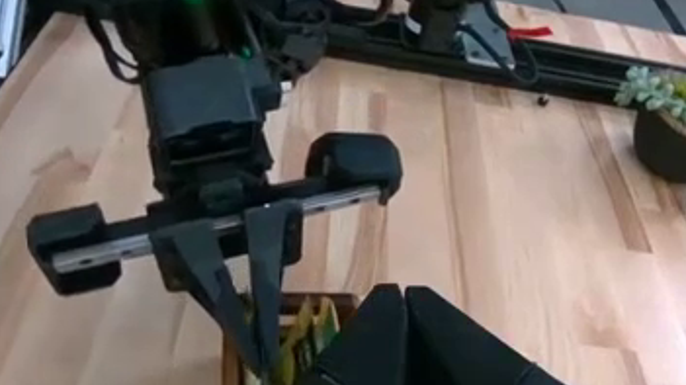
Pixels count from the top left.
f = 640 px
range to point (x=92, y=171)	46.7 cm
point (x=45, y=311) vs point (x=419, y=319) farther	Point (x=45, y=311)
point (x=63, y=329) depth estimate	37.4 cm
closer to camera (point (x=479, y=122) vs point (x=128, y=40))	Point (x=128, y=40)
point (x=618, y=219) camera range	52.6 cm
